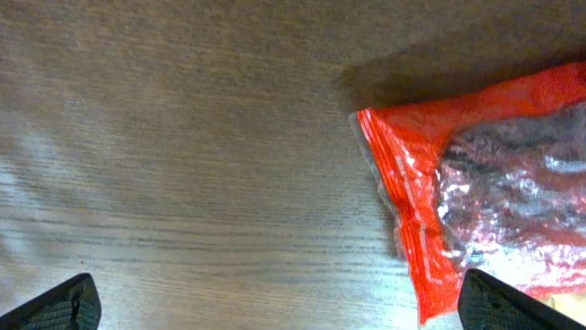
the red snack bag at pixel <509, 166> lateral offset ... right: 86 millimetres
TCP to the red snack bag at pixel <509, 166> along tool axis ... 52 millimetres
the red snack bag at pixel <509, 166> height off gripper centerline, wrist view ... up: 10 millimetres
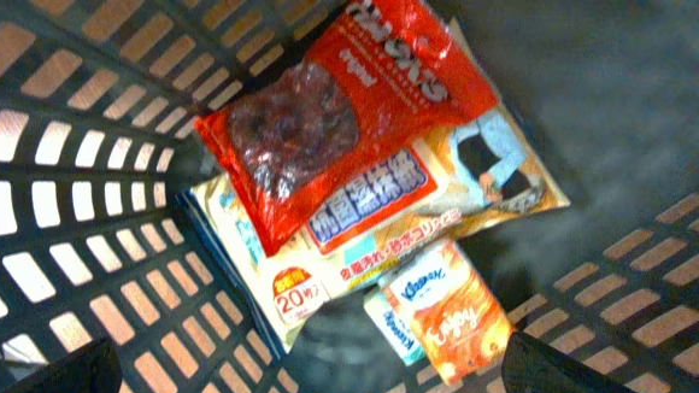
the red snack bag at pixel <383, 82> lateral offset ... right: 40 millimetres
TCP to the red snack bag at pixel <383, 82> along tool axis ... 163 millimetres
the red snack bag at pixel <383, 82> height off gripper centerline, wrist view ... up: 43 millimetres
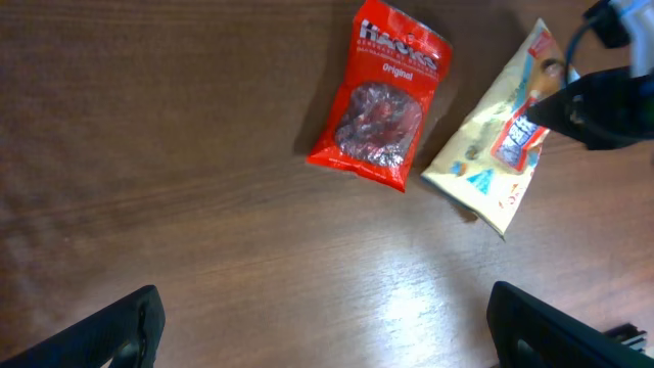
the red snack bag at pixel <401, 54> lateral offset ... right: 69 millimetres
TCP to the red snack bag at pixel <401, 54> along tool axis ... 264 millimetres
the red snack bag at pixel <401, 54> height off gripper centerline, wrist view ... up: 45 millimetres
